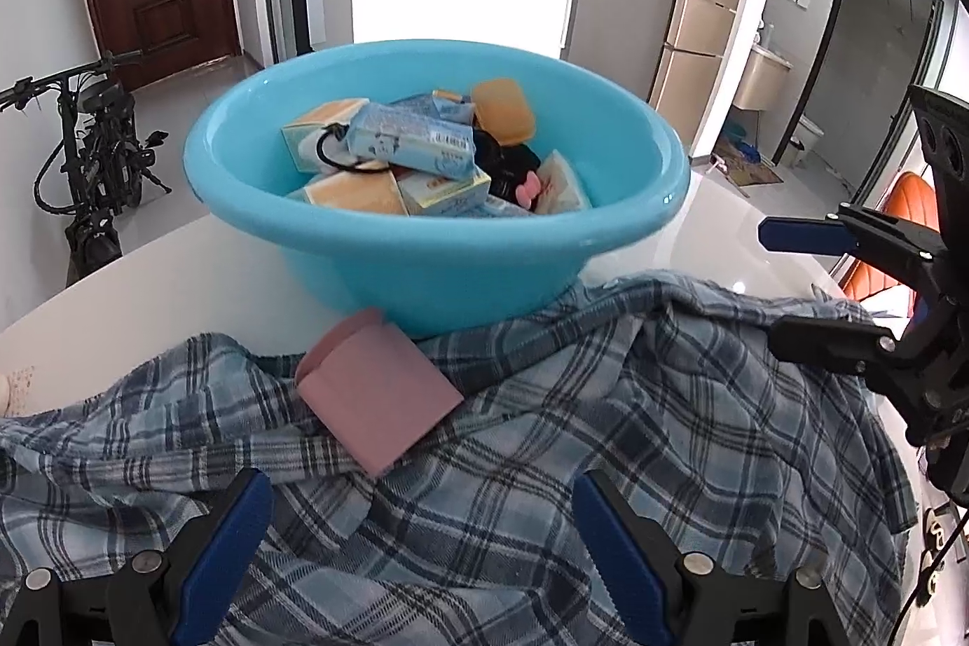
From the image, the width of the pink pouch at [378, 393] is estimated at 64 millimetres.
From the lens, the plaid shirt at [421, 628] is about 147 millimetres away.
